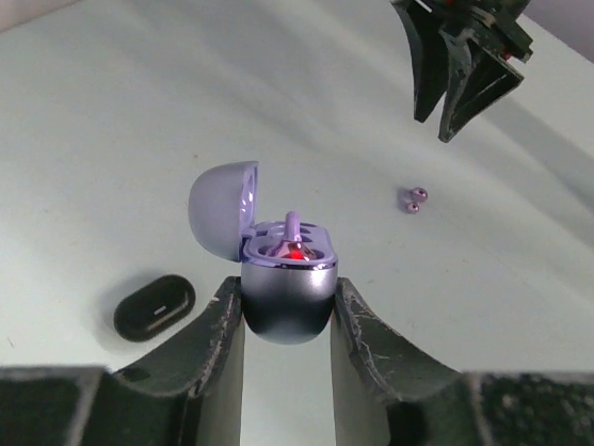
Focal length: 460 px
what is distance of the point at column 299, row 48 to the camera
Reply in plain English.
In camera coordinates, the point at column 299, row 48 has a depth of 22.6in.
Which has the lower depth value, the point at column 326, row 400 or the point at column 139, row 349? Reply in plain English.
Depth-wise, of the point at column 326, row 400 and the point at column 139, row 349, the nearer is the point at column 326, row 400.
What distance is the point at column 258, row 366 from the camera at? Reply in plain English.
The distance from the camera to the point at column 258, row 366 is 3.1in.
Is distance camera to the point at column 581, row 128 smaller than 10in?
nope
